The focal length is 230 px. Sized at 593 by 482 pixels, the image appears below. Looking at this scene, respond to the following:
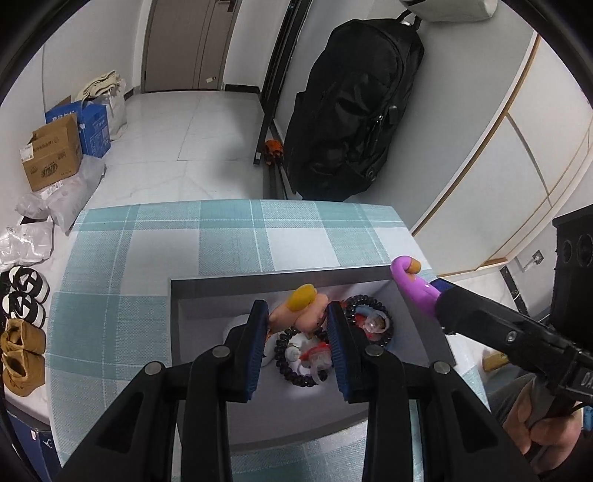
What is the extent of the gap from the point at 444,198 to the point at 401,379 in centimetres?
38.9

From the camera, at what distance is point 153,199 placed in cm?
74.8

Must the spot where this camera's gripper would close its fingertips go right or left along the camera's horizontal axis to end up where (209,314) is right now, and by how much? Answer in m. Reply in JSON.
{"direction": "left", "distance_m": 0.063}

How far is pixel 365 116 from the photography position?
0.328m

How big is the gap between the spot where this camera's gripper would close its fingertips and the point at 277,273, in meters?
0.026

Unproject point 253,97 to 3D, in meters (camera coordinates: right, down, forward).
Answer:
(-0.394, -1.451, 1.749)

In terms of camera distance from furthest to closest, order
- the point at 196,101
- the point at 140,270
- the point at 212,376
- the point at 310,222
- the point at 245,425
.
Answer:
the point at 196,101 → the point at 310,222 → the point at 140,270 → the point at 245,425 → the point at 212,376

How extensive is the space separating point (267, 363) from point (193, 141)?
125.4 centimetres

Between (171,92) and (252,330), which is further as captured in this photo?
(171,92)

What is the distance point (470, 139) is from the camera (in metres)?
0.245

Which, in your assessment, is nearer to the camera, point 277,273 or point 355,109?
point 277,273

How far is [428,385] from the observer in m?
0.061

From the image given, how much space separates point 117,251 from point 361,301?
23.0cm

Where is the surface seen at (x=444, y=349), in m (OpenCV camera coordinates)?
(0.111, 0.072, 0.133)

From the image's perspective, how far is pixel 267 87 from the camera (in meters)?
1.636

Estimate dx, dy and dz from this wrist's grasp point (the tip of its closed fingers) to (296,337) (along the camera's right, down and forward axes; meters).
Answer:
(0.001, 0.030, 0.036)

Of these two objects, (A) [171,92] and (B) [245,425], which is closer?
(B) [245,425]

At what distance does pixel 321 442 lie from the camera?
124 mm

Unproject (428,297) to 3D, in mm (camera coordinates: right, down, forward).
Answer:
(59, 20, 87)

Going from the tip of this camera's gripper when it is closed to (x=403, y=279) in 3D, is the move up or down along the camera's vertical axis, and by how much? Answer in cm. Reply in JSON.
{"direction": "up", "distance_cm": 2.3}

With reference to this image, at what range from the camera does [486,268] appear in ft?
3.234

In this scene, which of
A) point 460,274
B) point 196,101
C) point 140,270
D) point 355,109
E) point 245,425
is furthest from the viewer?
point 196,101

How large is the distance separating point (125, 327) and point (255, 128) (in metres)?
1.466

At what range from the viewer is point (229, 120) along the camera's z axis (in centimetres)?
131.2

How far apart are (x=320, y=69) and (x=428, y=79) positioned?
0.222m

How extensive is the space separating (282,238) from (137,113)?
178.9 centimetres

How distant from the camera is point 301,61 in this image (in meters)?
0.811
